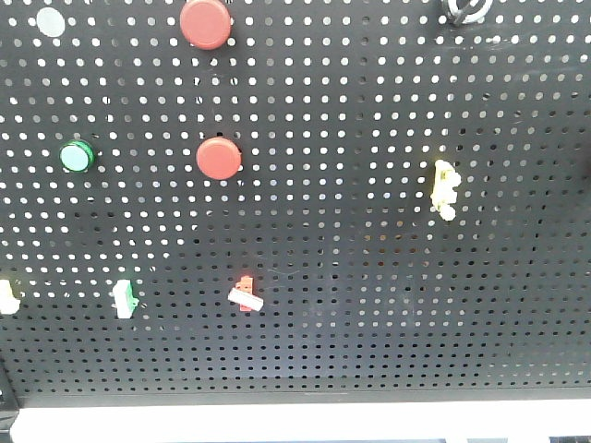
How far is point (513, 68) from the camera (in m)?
0.392
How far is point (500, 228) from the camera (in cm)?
46.5
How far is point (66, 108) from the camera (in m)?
0.398
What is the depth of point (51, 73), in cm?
38.4
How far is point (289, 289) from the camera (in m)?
0.491
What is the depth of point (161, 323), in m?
0.504
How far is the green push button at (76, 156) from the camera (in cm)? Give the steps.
Edges: (58, 156), (95, 156)
Real span ≈ 3.3 cm
Apparent span = 95 - 58 = 37 px
Focal length ≈ 450 px
Distance from the camera = focal length × real span / apparent span = 450 × 3.3 / 37 = 40.1 cm
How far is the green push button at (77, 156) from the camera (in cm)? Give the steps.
Edges: (77, 141), (77, 172)
Real span ≈ 2.7 cm
Apparent span = 172 - 141 = 31 px
Distance from the camera = focal length × real span / apparent span = 450 × 2.7 / 31 = 39.2 cm
